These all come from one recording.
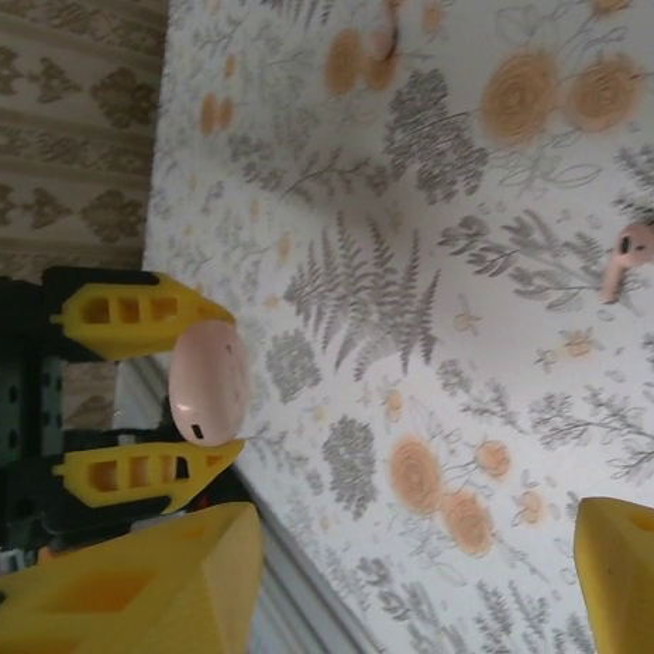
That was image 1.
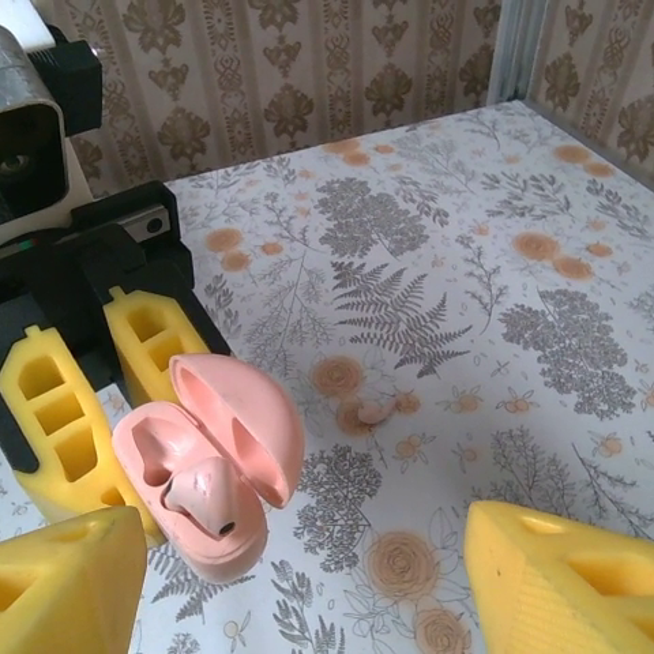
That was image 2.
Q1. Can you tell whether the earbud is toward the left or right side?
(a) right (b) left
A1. (b) left

